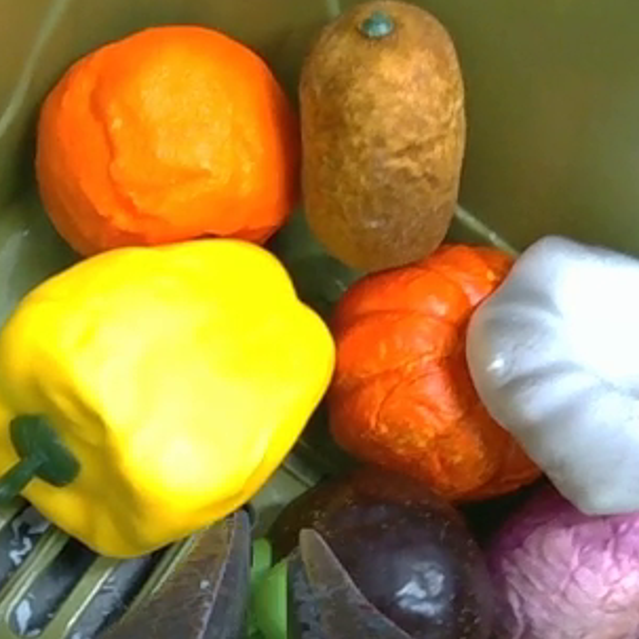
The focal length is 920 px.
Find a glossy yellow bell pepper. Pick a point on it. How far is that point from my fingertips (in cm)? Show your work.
Where the fingertips would meet: pixel (264, 552), depth: about 14.9 cm
Glossy yellow bell pepper: pixel (146, 391), depth: about 20.5 cm
Forward = object depth - fingertip depth = 20.5 - 14.9 = 5.6 cm
Right of the fingertips: about -2.7 cm
Down from the fingertips: about -2.9 cm
Total distance = sqrt(forward^2 + right^2 + down^2) = sqrt(5.6^2 + (-2.7)^2 + (-2.9)^2) = 6.9 cm
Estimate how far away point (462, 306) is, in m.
0.24
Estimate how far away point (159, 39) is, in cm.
22.5
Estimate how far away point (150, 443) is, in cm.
20.2
